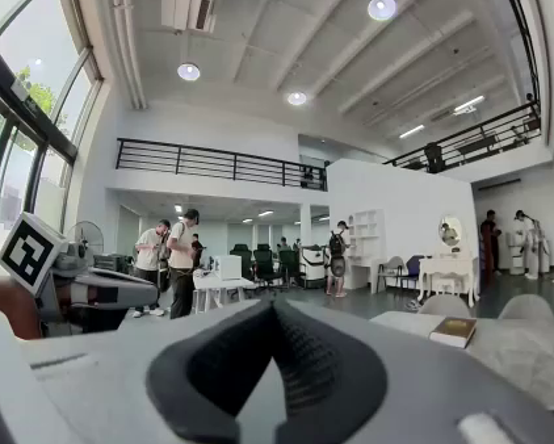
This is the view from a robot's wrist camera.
**which one closer to camera, point x=362, y=310 or point x=257, y=84?**
Point x=362, y=310

**Is point x=238, y=284 nearer the camera than point x=317, y=120, or is it the reverse?**
Point x=238, y=284

**In three-dimensional space, how far apart are point x=305, y=83 and point x=362, y=310? (Unit: feet) Round it.**
25 ft

**Hey, which is nearer the camera, point x=386, y=101 or point x=198, y=138?**
Point x=198, y=138

**What's the range from the camera to point x=305, y=83? (Unit: feet) Round it.**
21 ft

**In three-dimensional space, how far apart are point x=317, y=120 and point x=198, y=138? (Unit: feet) Round it.**
16 ft

